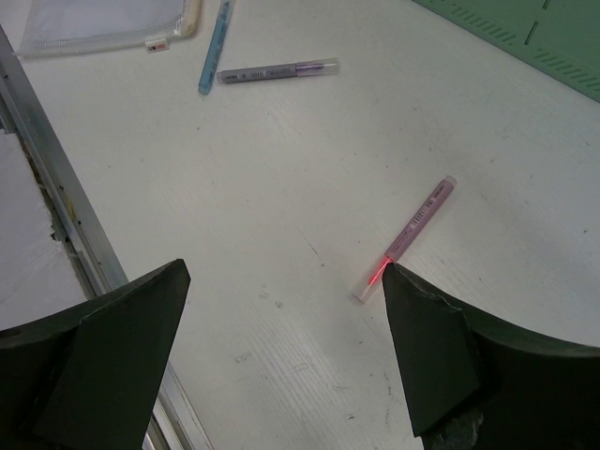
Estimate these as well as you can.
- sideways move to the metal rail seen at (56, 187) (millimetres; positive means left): 258
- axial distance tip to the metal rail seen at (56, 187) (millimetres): 200
